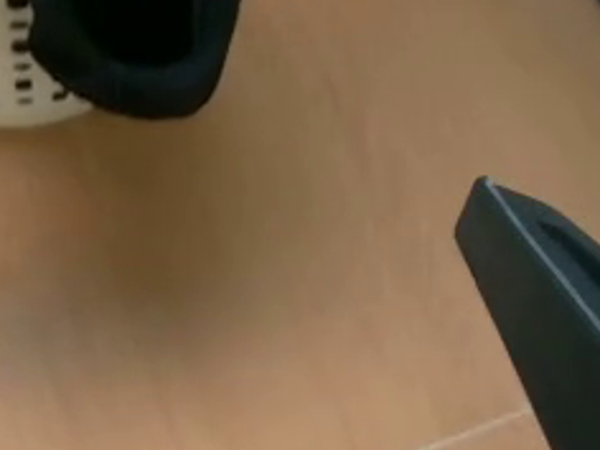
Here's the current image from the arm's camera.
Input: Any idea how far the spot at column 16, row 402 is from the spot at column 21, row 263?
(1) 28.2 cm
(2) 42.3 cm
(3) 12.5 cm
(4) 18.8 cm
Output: (3) 12.5 cm
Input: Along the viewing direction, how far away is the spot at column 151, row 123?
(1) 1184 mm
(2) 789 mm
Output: (2) 789 mm
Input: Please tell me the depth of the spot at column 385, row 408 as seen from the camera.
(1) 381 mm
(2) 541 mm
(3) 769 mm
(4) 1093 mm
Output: (3) 769 mm
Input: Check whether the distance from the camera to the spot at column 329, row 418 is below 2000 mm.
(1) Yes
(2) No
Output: (1) Yes
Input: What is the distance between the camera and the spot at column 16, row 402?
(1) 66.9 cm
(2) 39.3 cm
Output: (1) 66.9 cm
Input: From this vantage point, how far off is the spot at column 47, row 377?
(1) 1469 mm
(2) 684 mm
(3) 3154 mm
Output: (2) 684 mm
